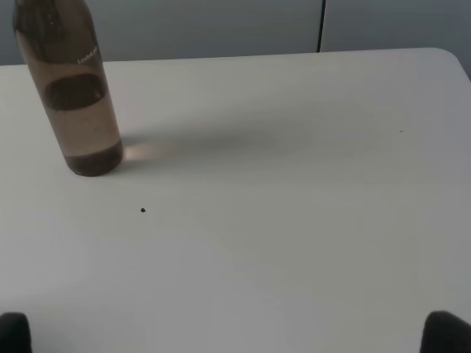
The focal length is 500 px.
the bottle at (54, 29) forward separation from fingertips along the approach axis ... 340 mm
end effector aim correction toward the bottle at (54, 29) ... Left 117 mm; up 42 mm
